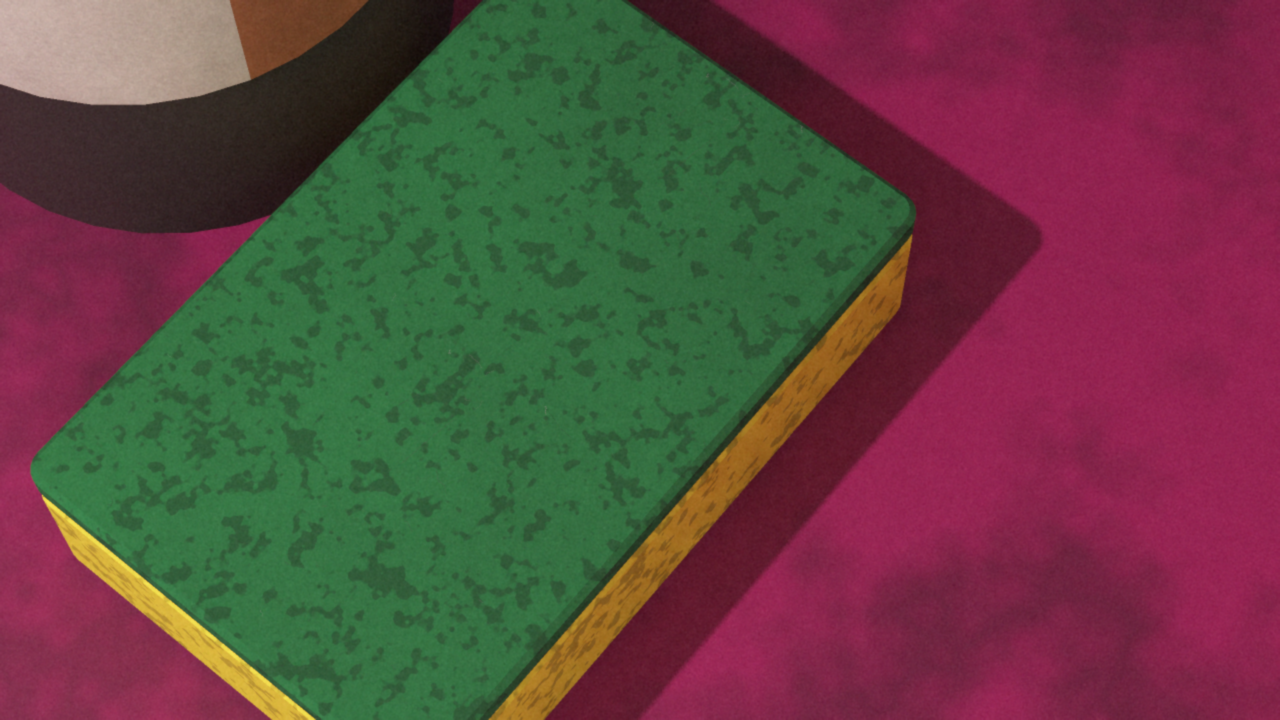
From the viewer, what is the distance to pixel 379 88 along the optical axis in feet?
1.39

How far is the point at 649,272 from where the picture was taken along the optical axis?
391 mm

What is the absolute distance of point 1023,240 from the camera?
0.43 m

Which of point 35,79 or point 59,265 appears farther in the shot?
point 59,265

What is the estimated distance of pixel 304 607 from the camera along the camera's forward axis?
37.0 cm

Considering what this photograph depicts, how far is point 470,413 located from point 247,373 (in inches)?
1.26

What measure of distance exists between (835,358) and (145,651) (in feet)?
0.36

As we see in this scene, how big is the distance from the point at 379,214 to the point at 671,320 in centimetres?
4.5

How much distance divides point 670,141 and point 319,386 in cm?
6.3

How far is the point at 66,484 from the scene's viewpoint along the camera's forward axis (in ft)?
1.24

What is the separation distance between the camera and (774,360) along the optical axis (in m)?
0.39

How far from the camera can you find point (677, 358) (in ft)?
1.26

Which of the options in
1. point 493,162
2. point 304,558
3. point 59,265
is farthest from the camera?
point 59,265

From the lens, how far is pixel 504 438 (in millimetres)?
381

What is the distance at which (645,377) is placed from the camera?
15.13 inches

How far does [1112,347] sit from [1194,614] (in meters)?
0.04

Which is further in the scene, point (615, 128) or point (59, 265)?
point (59, 265)

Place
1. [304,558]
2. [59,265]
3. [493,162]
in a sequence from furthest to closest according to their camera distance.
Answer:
1. [59,265]
2. [493,162]
3. [304,558]

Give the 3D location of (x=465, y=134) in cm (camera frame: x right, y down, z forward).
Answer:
(-2.5, -3.3, 40.1)

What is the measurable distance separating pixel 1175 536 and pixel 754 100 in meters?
0.09

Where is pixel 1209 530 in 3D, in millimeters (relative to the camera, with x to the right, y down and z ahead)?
(84, 25, 408)

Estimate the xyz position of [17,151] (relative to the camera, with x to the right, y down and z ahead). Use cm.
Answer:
(-9.4, -3.1, 41.6)
